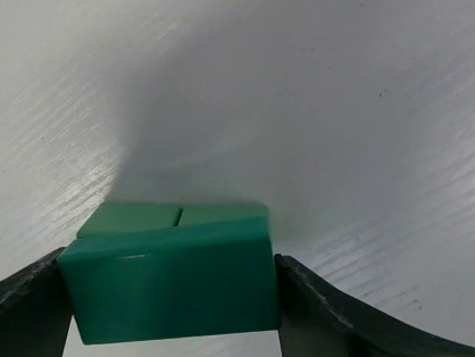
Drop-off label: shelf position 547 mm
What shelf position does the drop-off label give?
The label gives a shelf position of 547 mm.

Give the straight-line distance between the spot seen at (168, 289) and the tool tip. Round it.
Around 0.03 meters to the spot seen at (168, 289).

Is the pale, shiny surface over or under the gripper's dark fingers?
Under

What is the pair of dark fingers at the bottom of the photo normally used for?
They are normally used for grasping and holding things.

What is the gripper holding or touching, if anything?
A green block-like object

